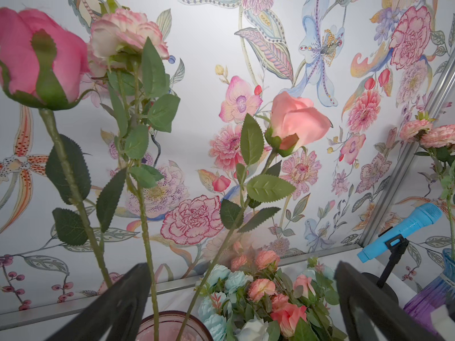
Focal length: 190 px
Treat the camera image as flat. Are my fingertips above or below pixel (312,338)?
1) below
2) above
2) above
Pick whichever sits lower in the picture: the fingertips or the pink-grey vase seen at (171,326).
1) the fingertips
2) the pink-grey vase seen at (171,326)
2) the pink-grey vase seen at (171,326)
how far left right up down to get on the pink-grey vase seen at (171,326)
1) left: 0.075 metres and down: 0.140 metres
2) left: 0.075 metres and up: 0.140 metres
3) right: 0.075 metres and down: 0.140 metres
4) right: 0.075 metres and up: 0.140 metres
1) left: 0.075 metres and down: 0.140 metres
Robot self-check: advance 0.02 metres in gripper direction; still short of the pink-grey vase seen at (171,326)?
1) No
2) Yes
2) Yes
